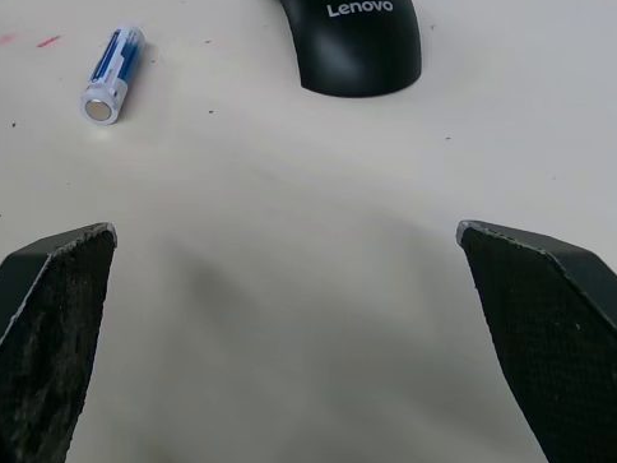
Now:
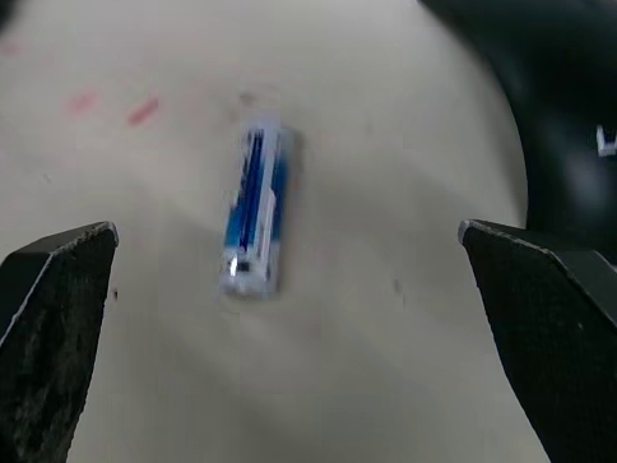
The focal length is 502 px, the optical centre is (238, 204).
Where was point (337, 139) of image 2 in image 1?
[180, 47]
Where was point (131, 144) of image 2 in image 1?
[34, 56]
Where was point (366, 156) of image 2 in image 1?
[199, 54]
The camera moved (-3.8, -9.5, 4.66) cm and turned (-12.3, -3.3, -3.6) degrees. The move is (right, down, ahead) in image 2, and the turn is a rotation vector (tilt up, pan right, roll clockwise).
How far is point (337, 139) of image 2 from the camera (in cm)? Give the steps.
In image 1: (180, 47)
Lens distortion: small
Corrected for the turn = (180, 47) rotated by (12.3, 3.3, 3.6) degrees = (219, -84)
Parallax in y = -84 - 139 = -223 px
Pixels from centre = -84 - 204 = -288 px
Depth = (focal length * move down - pixels from centre * move ahead) / parallax = (502 * (-9.5) - (-288) * 4.66) / (-223) = (-4769 - (-1342.08)) / (-223) = -3426.92 / (-223) = 15.4 cm
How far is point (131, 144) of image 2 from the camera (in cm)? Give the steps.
In image 1: (34, 56)
Lens distortion: small
Corrected for the turn = (34, 56) rotated by (12.3, 3.3, 3.6) degrees = (63, -79)
Parallax in y = -79 - 144 = -223 px
Pixels from centre = -79 - 204 = -283 px
Depth = (focal length * move down - pixels from centre * move ahead) / parallax = (502 * (-9.5) - (-283) * 4.66) / (-223) = (-4769 - (-1318.78)) / (-223) = -3450.22 / (-223) = 15.5 cm
